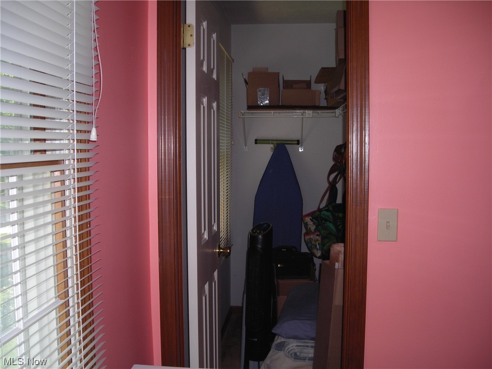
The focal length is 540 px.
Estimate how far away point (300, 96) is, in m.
4.213
